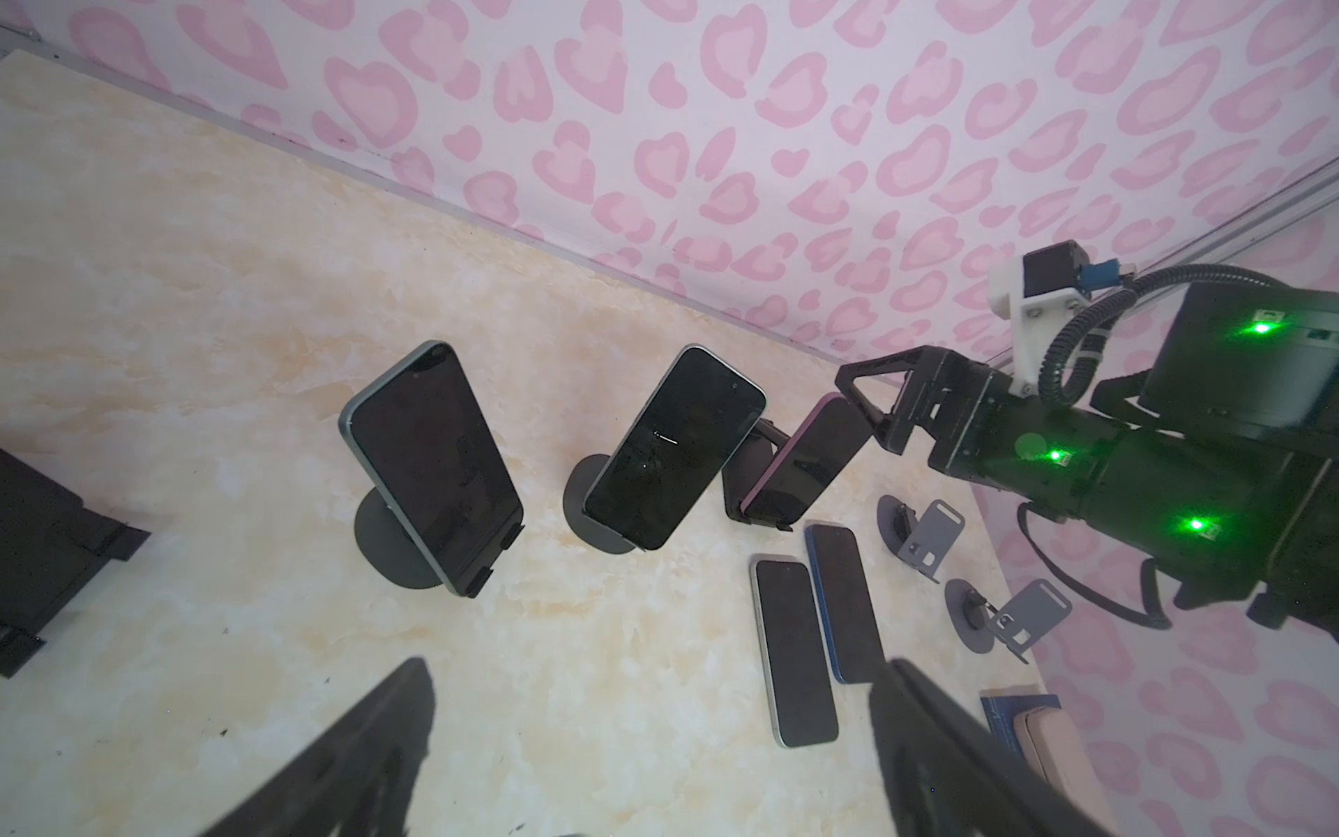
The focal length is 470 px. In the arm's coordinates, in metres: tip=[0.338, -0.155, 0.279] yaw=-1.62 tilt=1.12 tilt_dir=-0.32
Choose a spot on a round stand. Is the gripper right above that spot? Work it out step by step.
Round stand: pixel (388, 547)
Where the gripper would land: (437, 731)
Error right in the image ≈ -0.055 m
Error up in the image ≈ 0.100 m
Image right, in the arm's axes = (cos(yaw), sin(yaw)) = (cos(-1.62), sin(-1.62)) = (-0.049, -0.999)
Image up, in the arm's axes = (-sin(yaw), cos(yaw)) = (0.999, -0.049)
Move = error right × image right + error up × image up = -0.055 × (-0.049, -0.999) + 0.100 × (0.999, -0.049) = (0.103, 0.050) m
New position = tip + move = (0.338, -0.155) + (0.103, 0.050) = (0.441, -0.105) m
Length of the move = √(0.103² + 0.050²) = 0.114 m
Lined up (within 0.02 m)? 0.114 ≥ 0.02, so no
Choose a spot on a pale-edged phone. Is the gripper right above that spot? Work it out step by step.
Pale-edged phone: pixel (415, 434)
Where the gripper would land: (437, 731)
Error right in the image ≈ -0.056 m
Error up in the image ≈ 0.122 m
Image right, in the arm's axes = (cos(yaw), sin(yaw)) = (cos(-1.62), sin(-1.62)) = (-0.049, -0.999)
Image up, in the arm's axes = (-sin(yaw), cos(yaw)) = (0.999, -0.049)
Move = error right × image right + error up × image up = -0.056 × (-0.049, -0.999) + 0.122 × (0.999, -0.049) = (0.125, 0.050) m
New position = tip + move = (0.338, -0.155) + (0.125, 0.050) = (0.463, -0.105) m
Length of the move = √(0.125² + 0.050²) = 0.135 m
Lined up (within 0.02 m)? 0.135 ≥ 0.02, so no
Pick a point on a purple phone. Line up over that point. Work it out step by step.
Purple phone: pixel (834, 431)
Where the gripper would land: (437, 731)
Error right in the image ≈ 0.261 m
Error up in the image ≈ 0.206 m
Image right, in the arm's axes = (cos(yaw), sin(yaw)) = (cos(-1.62), sin(-1.62)) = (-0.049, -0.999)
Image up, in the arm's axes = (-sin(yaw), cos(yaw)) = (0.999, -0.049)
Move = error right × image right + error up × image up = 0.261 × (-0.049, -0.999) + 0.206 × (0.999, -0.049) = (0.193, -0.271) m
New position = tip + move = (0.338, -0.155) + (0.193, -0.271) = (0.531, -0.426) m
Length of the move = √(0.193² + (-0.271)²) = 0.333 m
Lined up to begin with (within 0.02 m)? 0.333 ≥ 0.02, so no
